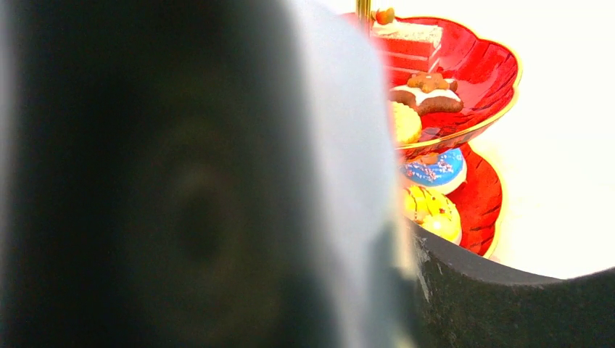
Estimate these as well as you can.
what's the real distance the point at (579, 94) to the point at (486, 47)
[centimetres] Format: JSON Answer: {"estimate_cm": 26.1}
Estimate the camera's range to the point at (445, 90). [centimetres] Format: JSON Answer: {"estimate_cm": 20.4}
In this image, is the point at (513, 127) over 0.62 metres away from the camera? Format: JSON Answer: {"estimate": false}
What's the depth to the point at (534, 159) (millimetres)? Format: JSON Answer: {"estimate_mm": 334}
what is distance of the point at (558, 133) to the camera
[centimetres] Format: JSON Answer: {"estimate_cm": 36.3}
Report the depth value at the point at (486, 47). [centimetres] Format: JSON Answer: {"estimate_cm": 20.8}
